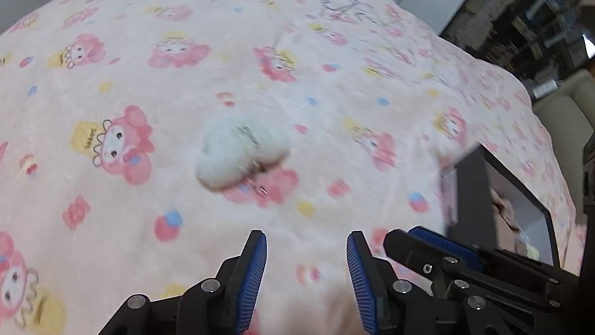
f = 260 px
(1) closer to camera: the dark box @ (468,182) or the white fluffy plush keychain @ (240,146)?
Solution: The white fluffy plush keychain.
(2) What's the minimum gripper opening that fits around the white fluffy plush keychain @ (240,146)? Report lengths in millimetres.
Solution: 66mm.
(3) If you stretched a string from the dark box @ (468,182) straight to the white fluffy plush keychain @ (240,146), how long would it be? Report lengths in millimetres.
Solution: 304mm.
